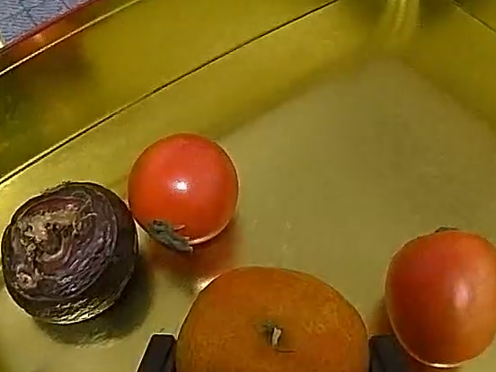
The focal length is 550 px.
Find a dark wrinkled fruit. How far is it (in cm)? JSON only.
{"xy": [71, 244], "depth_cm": 13.4}
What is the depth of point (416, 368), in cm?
14.1
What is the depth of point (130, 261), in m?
0.14
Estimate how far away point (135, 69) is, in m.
0.18
